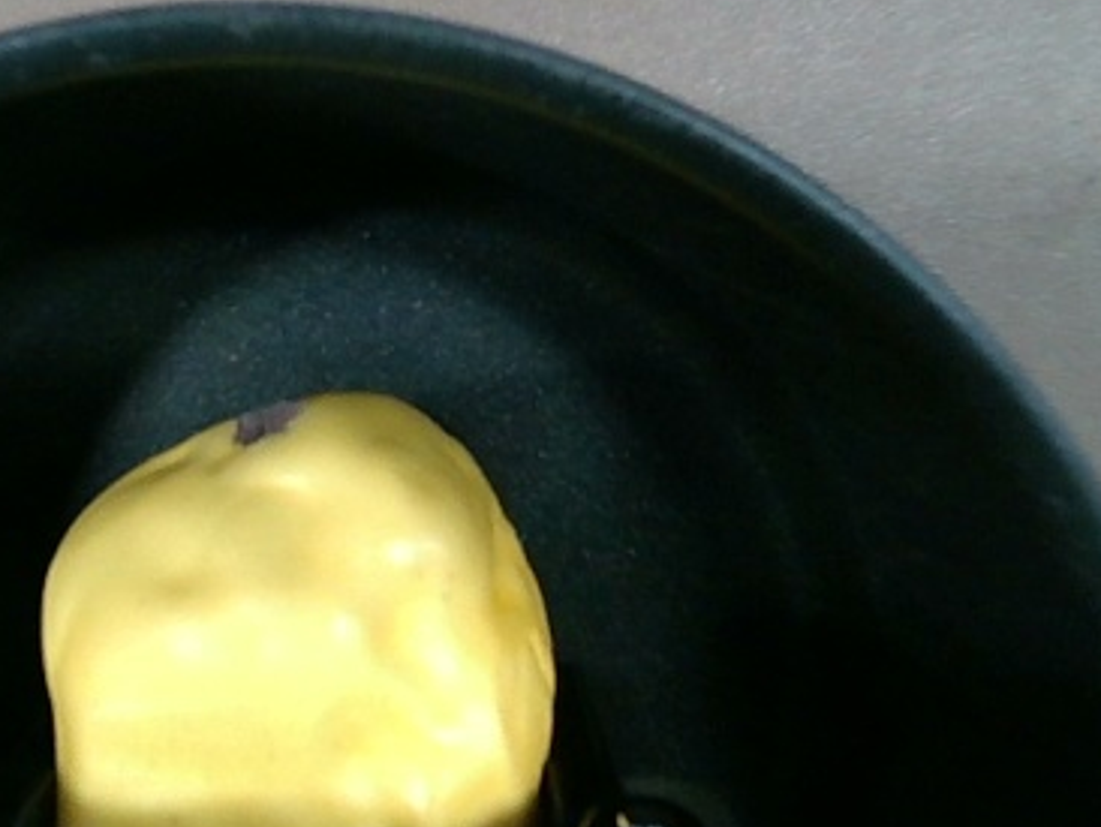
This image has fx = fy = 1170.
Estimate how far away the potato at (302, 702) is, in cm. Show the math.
Actual size ≈ 5.4 cm
Opposite edges: (52, 702), (555, 702)
Size in the image = 555 - 52 = 503 px
Distance from the camera = focal length × actual size / size in the image = 1170 × 5.4 / 503 = 12.6 cm
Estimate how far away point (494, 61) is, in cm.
9.5
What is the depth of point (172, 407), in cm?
18.5
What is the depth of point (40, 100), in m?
0.102
